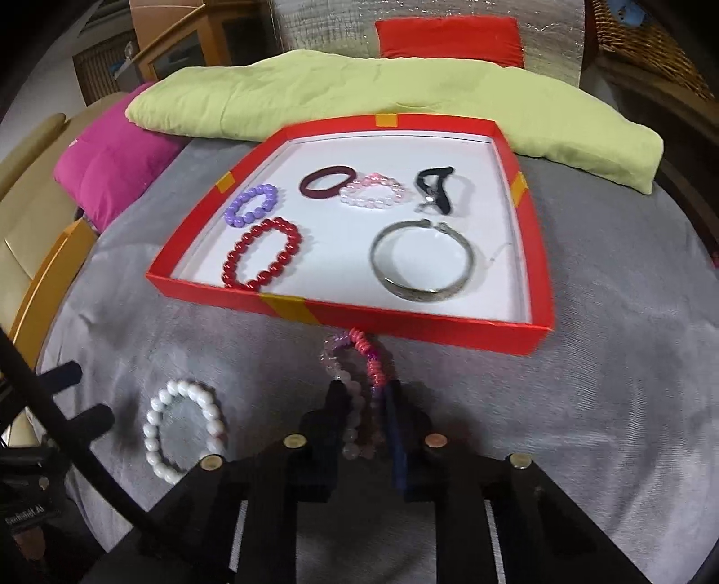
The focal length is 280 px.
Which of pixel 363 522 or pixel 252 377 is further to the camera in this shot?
pixel 252 377

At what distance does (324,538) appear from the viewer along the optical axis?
9.0cm

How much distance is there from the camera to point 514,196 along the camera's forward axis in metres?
0.172

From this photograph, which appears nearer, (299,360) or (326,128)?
(299,360)

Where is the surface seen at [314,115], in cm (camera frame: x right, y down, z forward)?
(-6.3, -25.2, 27.5)

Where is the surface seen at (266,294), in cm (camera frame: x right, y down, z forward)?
(-4.8, -1.1, 13.0)

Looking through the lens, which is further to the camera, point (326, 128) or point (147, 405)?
point (326, 128)

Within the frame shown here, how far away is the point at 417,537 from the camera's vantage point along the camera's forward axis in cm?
8.7

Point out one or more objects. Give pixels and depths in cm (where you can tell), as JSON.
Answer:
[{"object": "pink bead bracelet", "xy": [354, 359]}, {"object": "white bead bracelet", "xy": [184, 431]}, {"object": "silver bangle", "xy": [422, 259]}, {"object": "red box", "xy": [449, 321], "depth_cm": 11.2}]

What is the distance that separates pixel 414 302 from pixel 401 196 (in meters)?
0.098

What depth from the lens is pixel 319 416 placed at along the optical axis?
3.67 inches

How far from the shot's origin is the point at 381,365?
132 mm

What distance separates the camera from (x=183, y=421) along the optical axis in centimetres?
12.6

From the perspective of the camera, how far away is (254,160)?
0.259 metres

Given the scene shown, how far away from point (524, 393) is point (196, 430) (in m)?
0.173

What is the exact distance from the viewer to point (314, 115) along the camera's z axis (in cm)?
27.5

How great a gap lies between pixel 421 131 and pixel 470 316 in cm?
24.3

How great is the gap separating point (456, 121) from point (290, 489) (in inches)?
13.37
